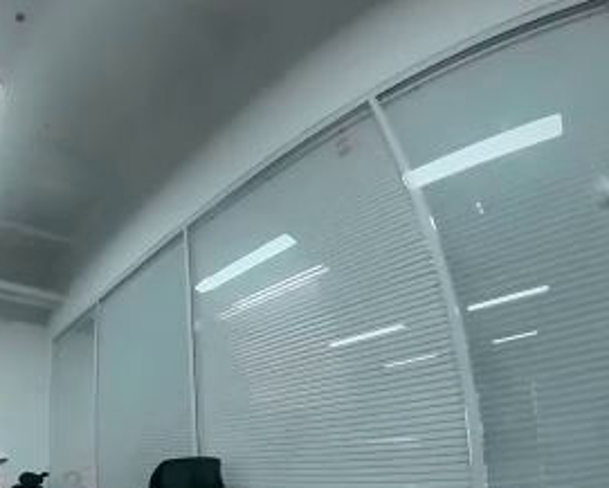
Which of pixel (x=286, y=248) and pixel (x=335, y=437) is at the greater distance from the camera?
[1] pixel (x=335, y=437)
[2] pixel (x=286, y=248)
2
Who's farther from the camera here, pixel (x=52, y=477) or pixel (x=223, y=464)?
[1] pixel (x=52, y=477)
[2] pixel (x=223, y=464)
1
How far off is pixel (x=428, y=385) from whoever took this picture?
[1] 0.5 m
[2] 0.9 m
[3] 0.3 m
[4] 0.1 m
2
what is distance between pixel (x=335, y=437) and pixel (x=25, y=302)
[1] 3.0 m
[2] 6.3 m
1
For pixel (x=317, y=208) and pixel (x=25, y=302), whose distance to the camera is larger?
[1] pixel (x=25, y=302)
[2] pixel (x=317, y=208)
1
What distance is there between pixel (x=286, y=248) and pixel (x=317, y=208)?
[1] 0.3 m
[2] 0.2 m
2
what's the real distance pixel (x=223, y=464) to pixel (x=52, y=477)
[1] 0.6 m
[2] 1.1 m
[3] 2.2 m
3
